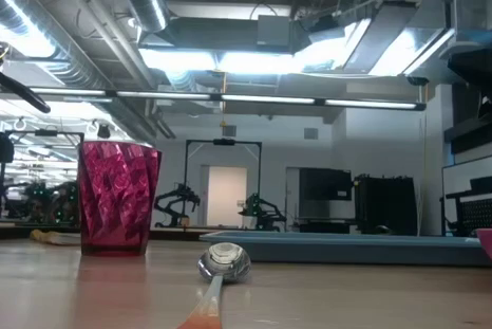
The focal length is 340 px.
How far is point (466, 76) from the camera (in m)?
0.403
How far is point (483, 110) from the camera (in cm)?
47.3
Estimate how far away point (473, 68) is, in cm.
38.6
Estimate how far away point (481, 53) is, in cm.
38.4
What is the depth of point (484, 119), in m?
0.456
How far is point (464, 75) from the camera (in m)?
0.404
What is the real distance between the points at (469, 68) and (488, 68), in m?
0.018
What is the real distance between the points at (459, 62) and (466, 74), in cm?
1.9
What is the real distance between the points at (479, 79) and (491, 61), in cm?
2.5
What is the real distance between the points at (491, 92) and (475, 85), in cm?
1.9
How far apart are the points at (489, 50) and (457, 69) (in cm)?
3.4
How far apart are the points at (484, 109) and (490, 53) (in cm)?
11.5
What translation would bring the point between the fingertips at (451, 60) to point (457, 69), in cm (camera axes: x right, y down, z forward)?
0.8, 1.0, 0.0
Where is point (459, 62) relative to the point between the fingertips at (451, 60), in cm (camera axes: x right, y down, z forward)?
0.4, 0.6, -1.0
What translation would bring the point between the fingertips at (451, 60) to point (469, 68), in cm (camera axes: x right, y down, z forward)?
1.4, 1.3, -1.1
